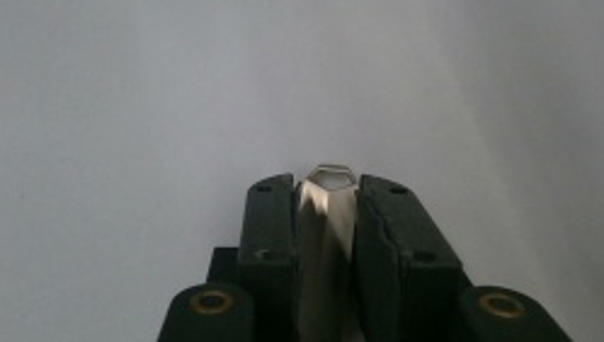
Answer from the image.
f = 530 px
[request] Of the two, the spot at (537, 316) and the spot at (600, 195), which one is farther back?
[reply] the spot at (600, 195)
[request] Work out how far the spot at (35, 18) is from the camera's viewpoint. (Unit: centimetres)
[reply] 13.6 cm
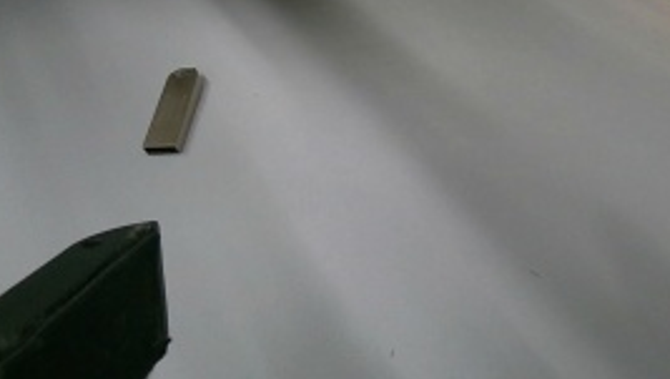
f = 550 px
[request] Of the two, the spot at (397, 139) and the spot at (166, 71), which one is farther back?
[reply] the spot at (166, 71)
[request] Work out how far the spot at (538, 181) is from the camera's viewpoint. (Unit: centimetres)
[reply] 15.7 cm
